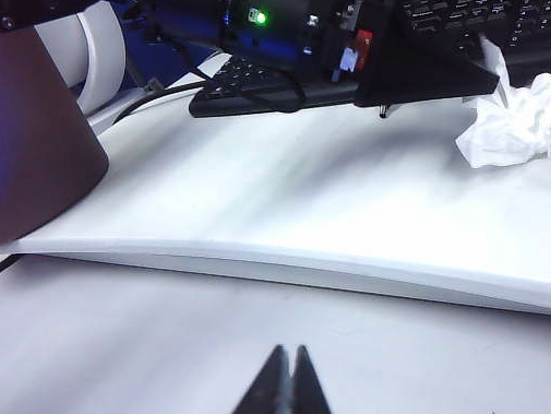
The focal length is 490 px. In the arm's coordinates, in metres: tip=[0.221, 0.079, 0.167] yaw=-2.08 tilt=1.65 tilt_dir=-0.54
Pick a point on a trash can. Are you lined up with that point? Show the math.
Trash can: at (24, 140)
Going straight down, the gripper lands: below the picture
Offset right in the picture ~ -0.290 m
Offset up in the picture ~ 0.320 m
Picture right, in the arm's axes = (cos(yaw), sin(yaw)) = (cos(-2.08), sin(-2.08)) = (-0.487, -0.873)
Picture up, in the arm's axes = (-sin(yaw), cos(yaw)) = (0.873, -0.487)
Move = offset right * picture right + offset up * picture up = -0.290 * (-0.487, -0.873) + 0.320 * (0.873, -0.487) = (0.421, 0.097) m
Goal = tip + move = (0.221, 0.079) + (0.421, 0.097) = (0.642, 0.176) m
Distance to move = sqrt(0.421**2 + 0.097**2) = 0.432 m
Lined up (within 0.02 m)? 0.432 >= 0.02, so no
